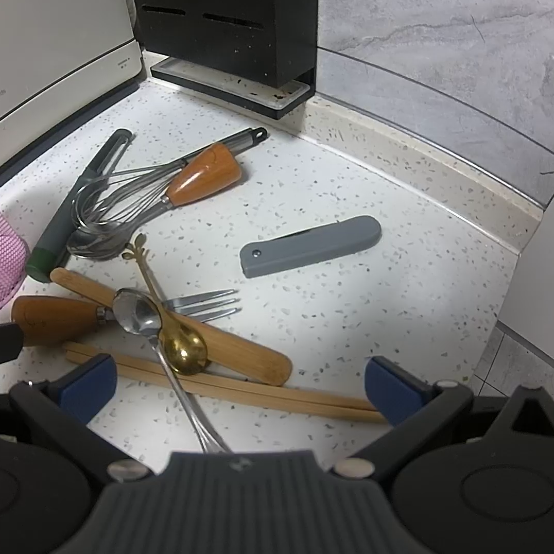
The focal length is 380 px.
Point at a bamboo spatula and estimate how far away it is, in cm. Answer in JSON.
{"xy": [242, 348], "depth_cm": 22.2}
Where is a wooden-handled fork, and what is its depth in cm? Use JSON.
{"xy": [83, 314], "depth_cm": 22.8}
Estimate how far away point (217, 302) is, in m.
0.245
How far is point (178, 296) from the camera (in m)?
0.252
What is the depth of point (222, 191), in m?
0.306
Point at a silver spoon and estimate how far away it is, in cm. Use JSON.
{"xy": [139, 314], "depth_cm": 22.8}
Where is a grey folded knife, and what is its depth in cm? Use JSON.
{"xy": [309, 245], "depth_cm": 25.4}
